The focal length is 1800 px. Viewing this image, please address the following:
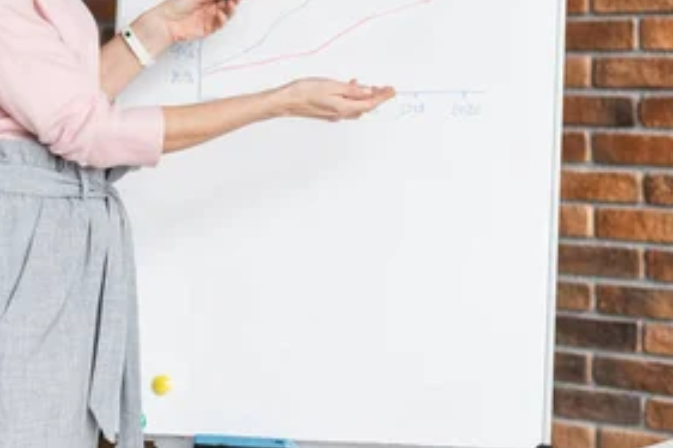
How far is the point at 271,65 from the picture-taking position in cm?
283

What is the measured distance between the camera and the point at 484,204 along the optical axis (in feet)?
8.98

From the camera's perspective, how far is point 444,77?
2.75 meters

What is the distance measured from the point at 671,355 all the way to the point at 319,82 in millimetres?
1067

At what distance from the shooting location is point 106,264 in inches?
101

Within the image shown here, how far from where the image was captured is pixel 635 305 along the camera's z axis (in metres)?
3.34

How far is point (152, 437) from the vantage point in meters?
2.86

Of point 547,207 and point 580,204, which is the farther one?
point 580,204

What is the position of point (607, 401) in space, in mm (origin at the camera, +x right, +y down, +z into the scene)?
(513, 337, 3403)

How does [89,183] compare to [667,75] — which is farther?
[667,75]

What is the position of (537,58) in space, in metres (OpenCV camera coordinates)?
(0.31, -0.25, 2.71)

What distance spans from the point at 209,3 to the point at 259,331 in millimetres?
519

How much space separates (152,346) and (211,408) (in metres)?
0.15

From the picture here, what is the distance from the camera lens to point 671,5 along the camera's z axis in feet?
10.6

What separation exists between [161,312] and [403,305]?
394 millimetres

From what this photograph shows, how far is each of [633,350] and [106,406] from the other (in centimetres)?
118

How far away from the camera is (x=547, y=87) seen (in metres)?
2.71

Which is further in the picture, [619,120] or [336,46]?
[619,120]

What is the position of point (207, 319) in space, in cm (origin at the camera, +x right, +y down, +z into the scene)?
(-20, 15, 286)

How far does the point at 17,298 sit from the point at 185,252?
468 millimetres

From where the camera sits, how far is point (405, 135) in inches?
109
